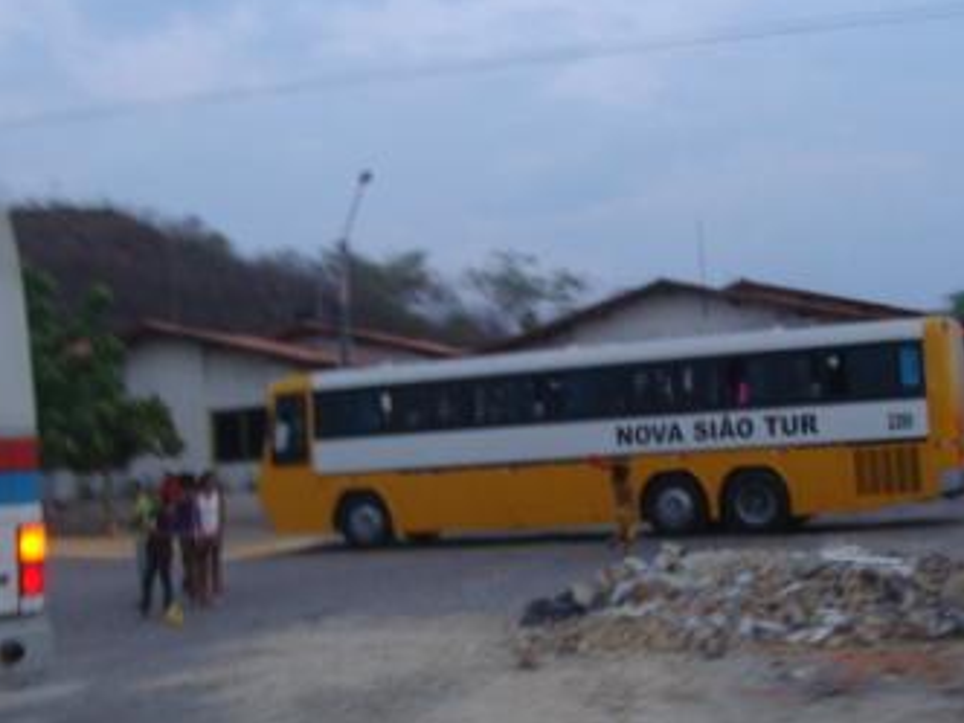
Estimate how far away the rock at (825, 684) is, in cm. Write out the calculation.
Opposite edges: (798, 681), (860, 682)
Physical span ≈ 38.5 cm
Span in pixels = sqrt((860 - 798)^2 + (682 - 681)^2) = 62 px
Focal length ≈ 1540 px
Depth = focal length * physical span / span in pixels = 1540 * 38.5 / 62 = 956.3 cm
